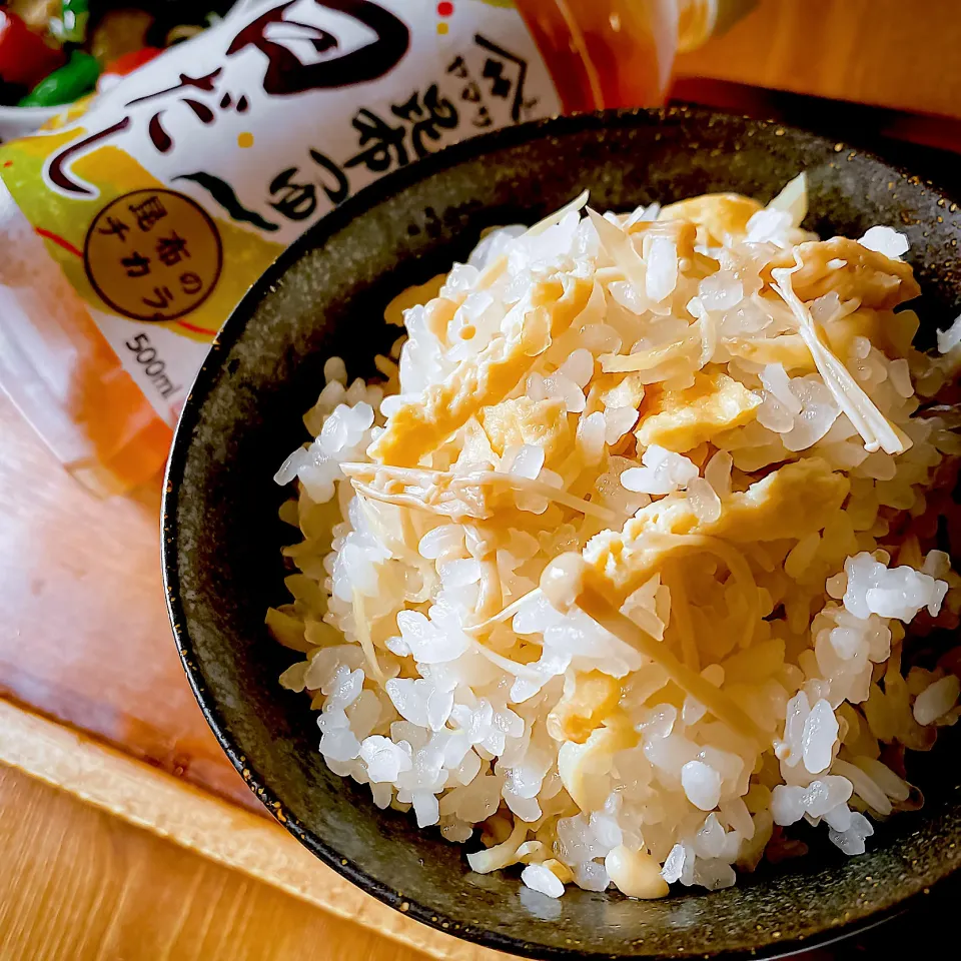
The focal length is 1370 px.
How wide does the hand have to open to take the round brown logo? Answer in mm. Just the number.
23

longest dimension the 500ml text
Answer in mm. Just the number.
12

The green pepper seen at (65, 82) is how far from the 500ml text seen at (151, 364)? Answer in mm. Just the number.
74

